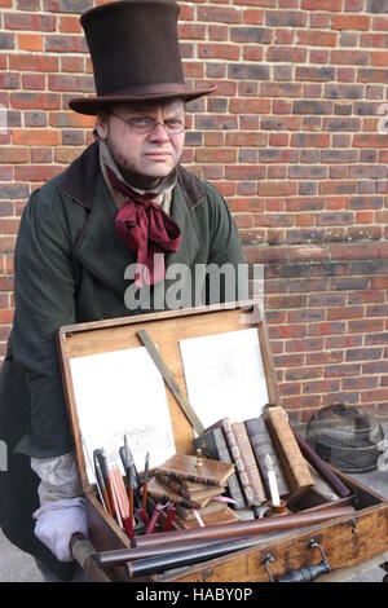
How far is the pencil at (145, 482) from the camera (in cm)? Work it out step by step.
Opposite edges: (147, 452), (143, 511)
Real size parallel to the image plane ≈ 14.6 cm
Size in pixels = √((147 − 143)² + (511 − 452)²) = 59 px
Focal length ≈ 630 px
Depth = focal length × real size / size in pixels = 630 × 14.6 / 59 = 155.9 cm
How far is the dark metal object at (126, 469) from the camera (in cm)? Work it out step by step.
Opposite edges: (124, 445), (139, 507)
Real size parallel to the image plane ≈ 15.9 cm
Size in pixels = √((139 − 124)² + (507 − 445)²) = 64 px
Depth = focal length × real size / size in pixels = 630 × 15.9 / 64 = 156.5 cm
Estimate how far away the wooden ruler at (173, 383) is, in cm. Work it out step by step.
Opposite edges: (139, 329), (201, 433)
Real size parallel to the image plane ≈ 33.7 cm
Size in pixels = √((201 − 139)² + (433 − 329)²) = 121 px
Depth = focal length × real size / size in pixels = 630 × 33.7 / 121 = 175.5 cm
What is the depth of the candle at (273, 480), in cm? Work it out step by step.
Opposite edges: (267, 453), (277, 507)
Real size parallel to the image plane ≈ 13.9 cm
Size in pixels = √((277 − 267)² + (507 − 453)²) = 55 px
Depth = focal length × real size / size in pixels = 630 × 13.9 / 55 = 159.2 cm
